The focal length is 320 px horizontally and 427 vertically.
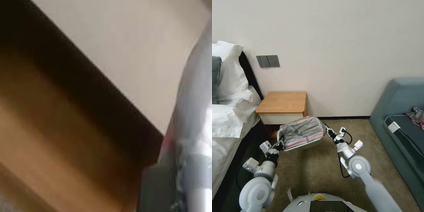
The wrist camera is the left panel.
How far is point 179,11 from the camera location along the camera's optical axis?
0.353 metres

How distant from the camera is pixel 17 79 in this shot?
644 mm

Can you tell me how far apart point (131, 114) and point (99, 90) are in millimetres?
88

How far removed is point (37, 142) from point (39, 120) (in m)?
0.038

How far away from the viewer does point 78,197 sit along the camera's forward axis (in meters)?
0.581

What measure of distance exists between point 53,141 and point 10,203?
10.8 centimetres

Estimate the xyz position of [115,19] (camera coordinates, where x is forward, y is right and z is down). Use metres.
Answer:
(0.381, 0.013, -0.075)

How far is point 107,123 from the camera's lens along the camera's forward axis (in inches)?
28.43

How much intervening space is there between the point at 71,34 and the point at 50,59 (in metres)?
0.325

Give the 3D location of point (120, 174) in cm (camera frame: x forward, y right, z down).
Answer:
(66.0, 3.1, 10.6)

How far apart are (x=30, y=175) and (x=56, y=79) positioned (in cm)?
19.6

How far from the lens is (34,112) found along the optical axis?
2.051 ft

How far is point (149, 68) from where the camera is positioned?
389 mm

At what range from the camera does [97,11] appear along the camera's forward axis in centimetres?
38.5

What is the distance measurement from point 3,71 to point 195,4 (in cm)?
40.8

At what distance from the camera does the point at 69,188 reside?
22.79 inches

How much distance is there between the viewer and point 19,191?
0.561 meters

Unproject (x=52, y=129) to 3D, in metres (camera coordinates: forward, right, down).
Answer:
(0.628, -0.097, 0.035)
